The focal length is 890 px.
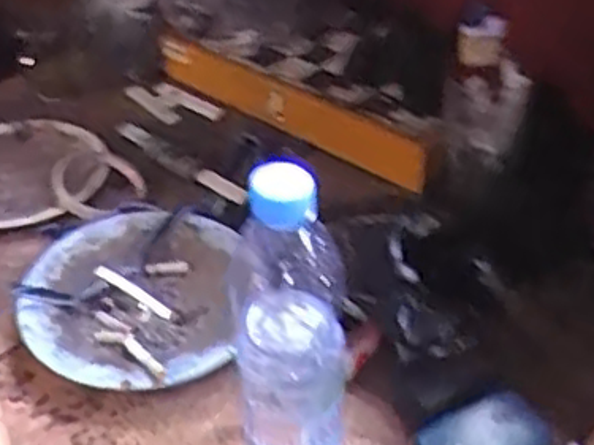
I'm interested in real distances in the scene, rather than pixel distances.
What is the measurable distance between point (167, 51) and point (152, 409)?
0.477 metres

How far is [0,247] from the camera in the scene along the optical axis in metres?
0.751

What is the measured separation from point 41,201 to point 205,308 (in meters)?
0.222

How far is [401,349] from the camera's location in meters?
0.625

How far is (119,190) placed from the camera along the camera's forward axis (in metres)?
0.826

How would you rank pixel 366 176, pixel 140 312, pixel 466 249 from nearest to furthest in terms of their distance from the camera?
pixel 466 249, pixel 140 312, pixel 366 176

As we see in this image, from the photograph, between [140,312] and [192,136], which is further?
[192,136]

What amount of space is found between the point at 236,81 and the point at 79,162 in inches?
7.39

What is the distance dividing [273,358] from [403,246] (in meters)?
0.127

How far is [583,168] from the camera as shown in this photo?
0.736 metres

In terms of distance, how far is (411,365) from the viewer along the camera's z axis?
621 mm

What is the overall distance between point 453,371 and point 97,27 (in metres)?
0.640

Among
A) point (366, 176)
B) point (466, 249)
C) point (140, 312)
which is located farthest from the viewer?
point (366, 176)

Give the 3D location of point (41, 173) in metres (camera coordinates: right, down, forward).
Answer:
(-0.241, -0.046, 0.830)

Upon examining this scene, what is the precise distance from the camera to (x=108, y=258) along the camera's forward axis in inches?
28.91

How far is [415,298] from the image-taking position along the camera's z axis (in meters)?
0.606

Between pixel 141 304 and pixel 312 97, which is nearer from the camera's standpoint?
pixel 141 304

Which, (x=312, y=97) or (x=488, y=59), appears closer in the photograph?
(x=488, y=59)

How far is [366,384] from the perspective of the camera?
657mm

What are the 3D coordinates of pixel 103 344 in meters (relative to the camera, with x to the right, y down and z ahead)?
(-0.148, 0.094, 0.677)

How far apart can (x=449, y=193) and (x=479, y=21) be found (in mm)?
182

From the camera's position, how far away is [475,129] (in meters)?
0.739

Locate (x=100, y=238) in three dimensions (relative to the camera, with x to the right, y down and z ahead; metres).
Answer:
(-0.168, 0.014, 0.753)
